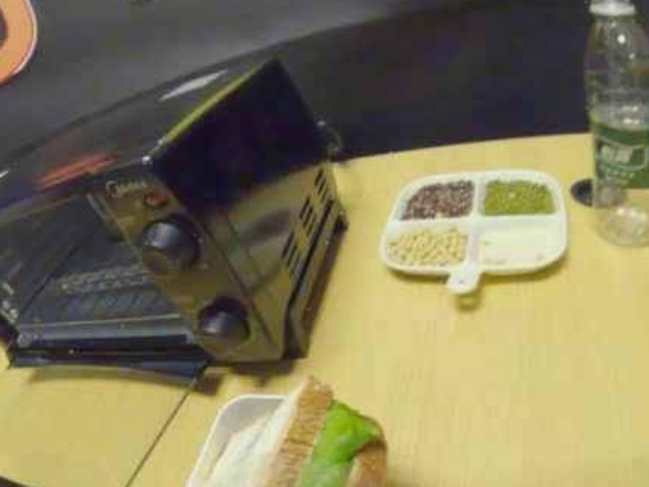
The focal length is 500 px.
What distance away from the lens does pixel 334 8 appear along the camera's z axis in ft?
1.863

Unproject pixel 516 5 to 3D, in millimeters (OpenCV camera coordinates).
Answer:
(231, -336, 494)

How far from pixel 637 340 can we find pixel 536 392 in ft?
0.266

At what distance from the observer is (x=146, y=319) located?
39.8 centimetres

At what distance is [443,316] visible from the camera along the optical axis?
338mm

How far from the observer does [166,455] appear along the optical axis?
301 millimetres

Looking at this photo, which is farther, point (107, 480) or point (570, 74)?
point (570, 74)

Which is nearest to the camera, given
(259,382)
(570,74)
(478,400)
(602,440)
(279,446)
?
(279,446)

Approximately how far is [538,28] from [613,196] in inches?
12.58

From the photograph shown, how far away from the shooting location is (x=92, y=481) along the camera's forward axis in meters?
0.296

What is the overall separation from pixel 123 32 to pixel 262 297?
60.0 centimetres

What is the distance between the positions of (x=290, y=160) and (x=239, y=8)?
1.227 ft

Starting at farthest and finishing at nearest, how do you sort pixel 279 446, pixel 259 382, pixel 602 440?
1. pixel 259 382
2. pixel 602 440
3. pixel 279 446

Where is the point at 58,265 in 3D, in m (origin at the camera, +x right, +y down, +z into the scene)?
(-0.300, 0.019, 0.501)

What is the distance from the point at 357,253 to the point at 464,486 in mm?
257

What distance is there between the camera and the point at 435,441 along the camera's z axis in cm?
25.1

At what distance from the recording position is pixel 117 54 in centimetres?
67.9

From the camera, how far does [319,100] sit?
0.650 m

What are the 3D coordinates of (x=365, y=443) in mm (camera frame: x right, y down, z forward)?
(15, 79, 160)

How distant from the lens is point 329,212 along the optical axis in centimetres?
44.5

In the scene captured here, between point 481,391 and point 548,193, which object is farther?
point 548,193

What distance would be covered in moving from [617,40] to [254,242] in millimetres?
286
